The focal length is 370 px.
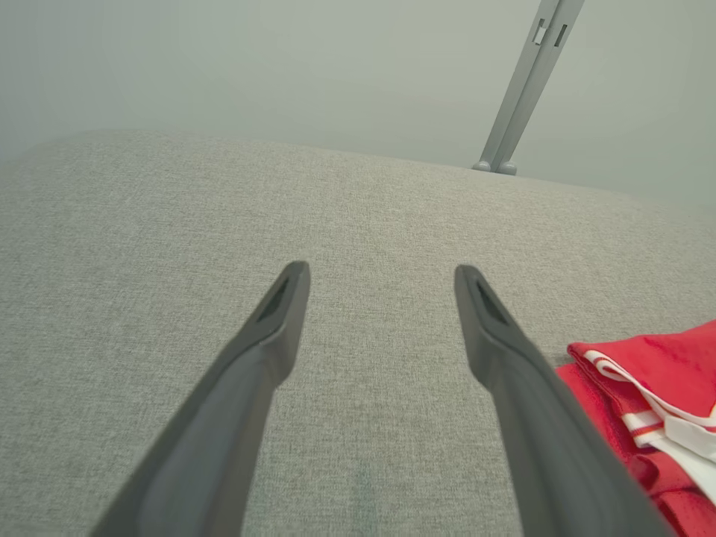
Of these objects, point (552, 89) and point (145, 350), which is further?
point (552, 89)

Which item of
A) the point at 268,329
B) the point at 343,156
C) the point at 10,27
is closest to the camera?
the point at 268,329

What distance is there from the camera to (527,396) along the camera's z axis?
2.65 inches

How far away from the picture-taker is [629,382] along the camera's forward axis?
0.196m

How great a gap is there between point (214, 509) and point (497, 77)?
702 mm

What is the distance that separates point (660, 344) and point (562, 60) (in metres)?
0.570

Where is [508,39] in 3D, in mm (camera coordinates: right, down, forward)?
(243, -370, 558)

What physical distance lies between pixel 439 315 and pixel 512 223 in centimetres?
14.6

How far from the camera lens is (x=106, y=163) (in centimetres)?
32.2

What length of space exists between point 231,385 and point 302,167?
0.310 m

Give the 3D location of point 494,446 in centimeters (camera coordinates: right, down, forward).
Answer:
(7.2, 9.4, 19.0)

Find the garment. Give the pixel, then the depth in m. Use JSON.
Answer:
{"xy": [685, 357], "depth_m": 0.218}

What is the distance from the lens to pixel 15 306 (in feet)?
0.692

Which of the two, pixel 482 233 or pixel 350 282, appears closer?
pixel 350 282

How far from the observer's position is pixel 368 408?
195 mm

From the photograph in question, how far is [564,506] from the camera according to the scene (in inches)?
2.13

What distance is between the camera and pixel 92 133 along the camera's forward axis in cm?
37.3

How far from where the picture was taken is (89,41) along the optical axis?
1.744 feet
